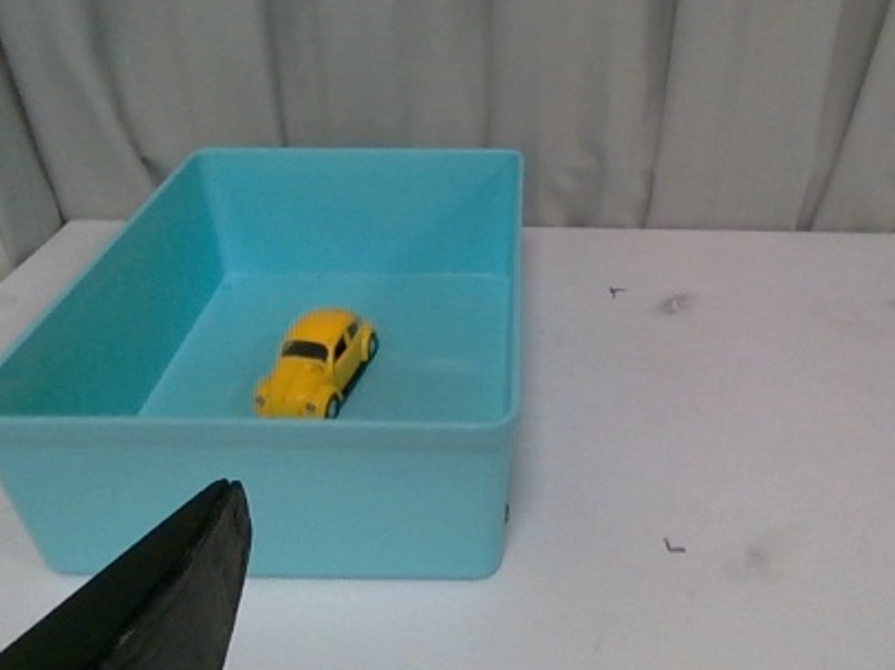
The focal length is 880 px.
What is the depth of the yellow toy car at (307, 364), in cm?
50.3
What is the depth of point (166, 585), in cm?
8.0
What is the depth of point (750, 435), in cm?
52.0
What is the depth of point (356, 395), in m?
0.533
